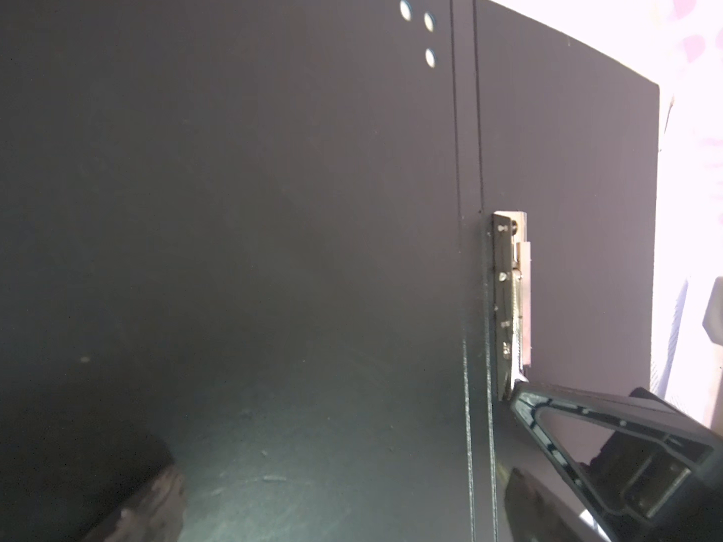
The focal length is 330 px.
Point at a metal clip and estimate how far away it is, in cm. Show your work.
Pixel: (510, 245)
Opposite edges: (510, 211), (513, 380)
Apparent size = sqrt((513 - 510)**2 + (380 - 211)**2) = 169 px
Physical size ~ 8.9 cm
Distance from the camera = focal length * physical size / apparent size = 330 * 8.9 / 169 = 17.4 cm
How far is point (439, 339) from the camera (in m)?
0.158
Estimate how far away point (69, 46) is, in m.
0.080
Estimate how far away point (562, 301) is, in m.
0.223
